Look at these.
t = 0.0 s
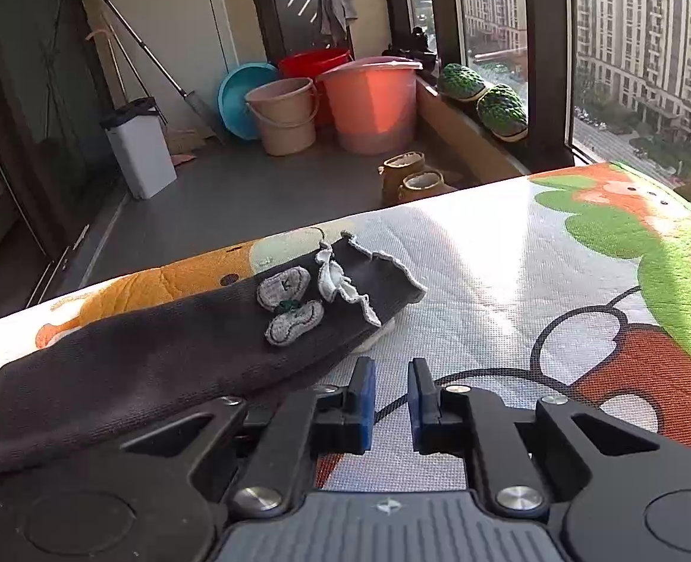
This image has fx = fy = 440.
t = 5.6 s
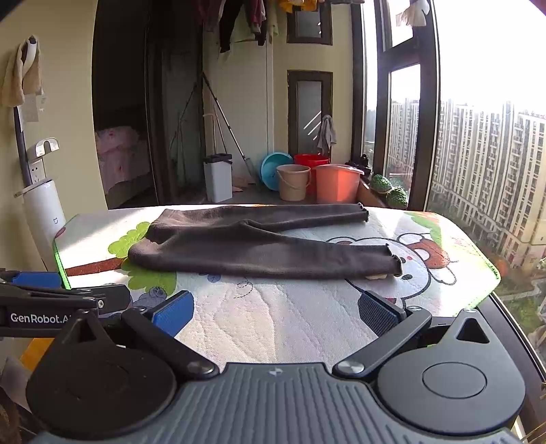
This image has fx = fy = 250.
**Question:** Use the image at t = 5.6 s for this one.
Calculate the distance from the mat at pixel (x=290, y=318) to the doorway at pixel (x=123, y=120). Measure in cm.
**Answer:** approx. 213.6 cm

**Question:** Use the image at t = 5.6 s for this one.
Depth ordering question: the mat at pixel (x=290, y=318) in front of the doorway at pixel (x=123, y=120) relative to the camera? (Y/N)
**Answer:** Y

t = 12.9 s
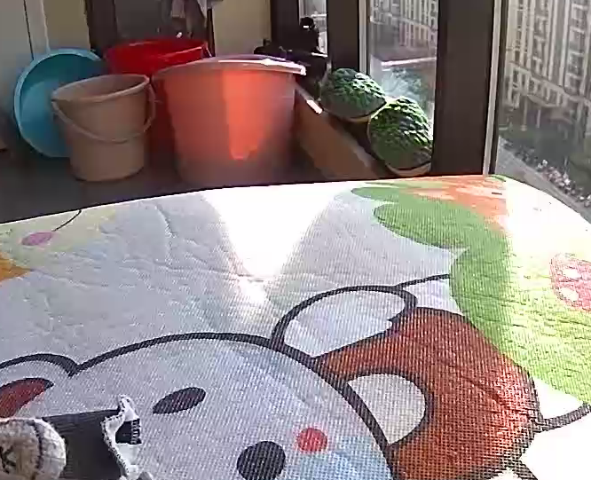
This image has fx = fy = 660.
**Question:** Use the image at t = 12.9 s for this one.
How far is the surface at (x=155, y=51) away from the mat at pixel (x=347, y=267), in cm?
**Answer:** approx. 191.9 cm

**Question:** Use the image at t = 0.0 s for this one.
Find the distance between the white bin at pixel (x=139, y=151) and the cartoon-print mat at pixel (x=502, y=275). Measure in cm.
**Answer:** approx. 170.9 cm

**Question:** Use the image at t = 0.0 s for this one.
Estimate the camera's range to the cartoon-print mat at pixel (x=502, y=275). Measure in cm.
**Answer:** approx. 27.1 cm

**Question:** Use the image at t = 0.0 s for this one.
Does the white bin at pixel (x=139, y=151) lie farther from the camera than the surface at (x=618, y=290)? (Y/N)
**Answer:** Y

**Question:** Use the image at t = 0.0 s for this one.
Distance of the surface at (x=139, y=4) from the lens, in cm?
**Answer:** approx. 159.8 cm

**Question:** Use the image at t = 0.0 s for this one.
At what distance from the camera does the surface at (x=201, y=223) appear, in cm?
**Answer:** approx. 147.7 cm

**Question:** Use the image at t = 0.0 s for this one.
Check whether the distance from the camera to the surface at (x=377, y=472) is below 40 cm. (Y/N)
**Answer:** Y

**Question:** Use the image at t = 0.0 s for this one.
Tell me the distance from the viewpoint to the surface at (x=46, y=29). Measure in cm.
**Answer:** approx. 147.6 cm

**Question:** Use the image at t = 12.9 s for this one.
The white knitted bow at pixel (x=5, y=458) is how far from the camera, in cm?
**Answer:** approx. 15.7 cm

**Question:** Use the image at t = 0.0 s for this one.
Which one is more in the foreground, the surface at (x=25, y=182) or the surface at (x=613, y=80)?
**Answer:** the surface at (x=613, y=80)

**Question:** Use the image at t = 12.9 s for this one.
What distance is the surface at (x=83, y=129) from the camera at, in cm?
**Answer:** approx. 177.1 cm

